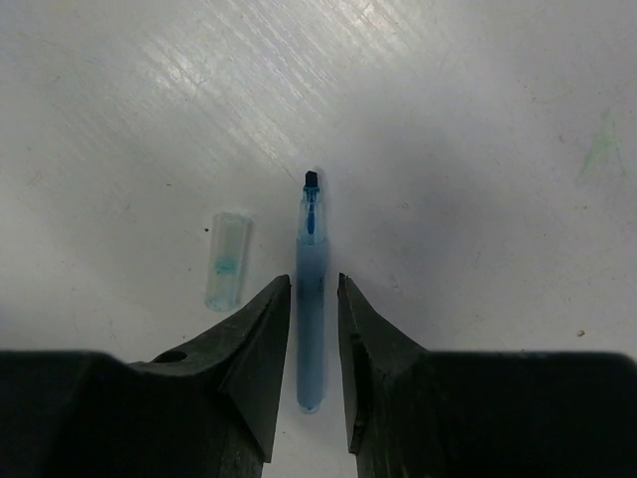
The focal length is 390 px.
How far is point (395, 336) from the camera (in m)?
0.090
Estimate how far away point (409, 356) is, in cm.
7.6
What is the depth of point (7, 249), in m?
0.169
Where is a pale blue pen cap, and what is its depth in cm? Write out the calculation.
Location: (227, 261)
Edge pixels: (209, 260), (245, 264)
Apparent span = √((245 − 209)² + (264 − 260)²) = 36 px
Physical span ≈ 1.5 cm
Depth = focal length × physical span / apparent span = 390 × 1.5 / 36 = 16.2 cm
